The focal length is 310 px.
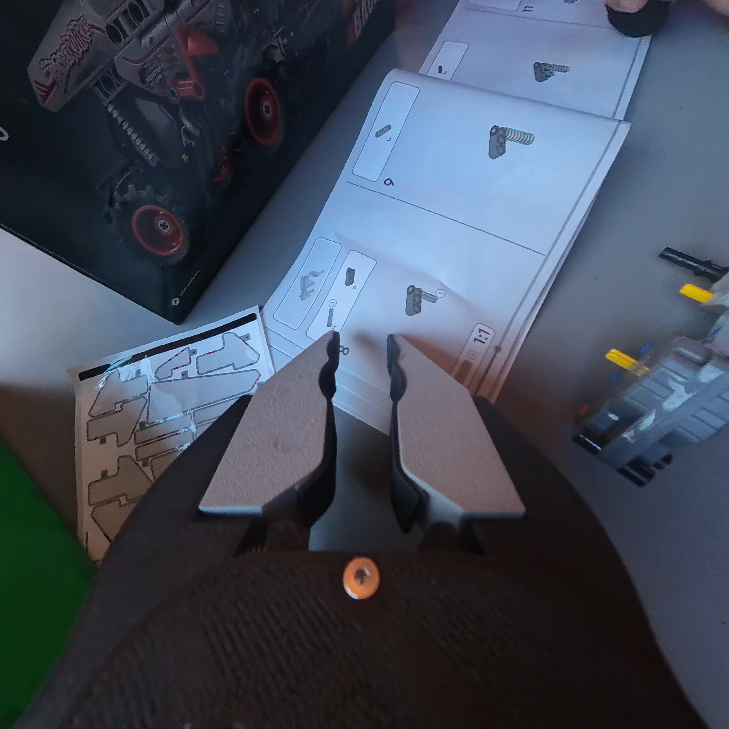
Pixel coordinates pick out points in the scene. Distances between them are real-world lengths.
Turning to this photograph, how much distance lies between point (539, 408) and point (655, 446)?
0.043m

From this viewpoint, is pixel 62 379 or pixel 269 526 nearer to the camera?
pixel 269 526

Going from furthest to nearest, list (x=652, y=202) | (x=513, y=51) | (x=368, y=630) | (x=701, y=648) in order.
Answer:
(x=513, y=51), (x=652, y=202), (x=701, y=648), (x=368, y=630)

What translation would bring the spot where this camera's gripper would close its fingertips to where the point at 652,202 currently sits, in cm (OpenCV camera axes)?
(15.2, -7.0, 0.9)

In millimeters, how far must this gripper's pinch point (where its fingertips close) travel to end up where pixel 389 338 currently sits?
27

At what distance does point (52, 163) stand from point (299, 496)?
0.138m

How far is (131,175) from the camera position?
12.4cm

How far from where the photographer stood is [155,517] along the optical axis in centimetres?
6.2

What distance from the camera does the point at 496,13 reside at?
21.1 centimetres

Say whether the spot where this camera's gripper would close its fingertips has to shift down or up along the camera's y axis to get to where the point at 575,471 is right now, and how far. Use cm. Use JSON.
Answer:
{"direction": "down", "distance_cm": 6.2}

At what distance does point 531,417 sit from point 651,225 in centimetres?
12.0

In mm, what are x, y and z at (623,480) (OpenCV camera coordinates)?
(110, 50, 130)

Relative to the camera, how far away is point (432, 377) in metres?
0.102

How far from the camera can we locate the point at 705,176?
0.161 meters

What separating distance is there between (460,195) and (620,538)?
0.567 feet

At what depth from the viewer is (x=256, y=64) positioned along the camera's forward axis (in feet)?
0.484

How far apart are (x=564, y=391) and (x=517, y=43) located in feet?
0.759

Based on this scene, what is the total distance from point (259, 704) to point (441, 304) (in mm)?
151

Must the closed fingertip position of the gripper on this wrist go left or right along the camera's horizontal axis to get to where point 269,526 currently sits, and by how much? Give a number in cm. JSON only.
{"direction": "left", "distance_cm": 1.9}

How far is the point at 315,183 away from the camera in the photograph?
0.195 metres

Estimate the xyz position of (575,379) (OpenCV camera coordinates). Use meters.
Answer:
(0.099, 0.007, 0.144)

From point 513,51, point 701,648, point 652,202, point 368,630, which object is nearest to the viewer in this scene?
point 368,630

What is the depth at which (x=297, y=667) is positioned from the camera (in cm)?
4.1

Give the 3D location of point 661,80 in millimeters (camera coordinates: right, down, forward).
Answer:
(175, -168, 180)

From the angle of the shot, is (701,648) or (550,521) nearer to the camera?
(550,521)

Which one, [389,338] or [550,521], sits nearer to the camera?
[550,521]

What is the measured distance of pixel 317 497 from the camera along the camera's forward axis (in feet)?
0.236
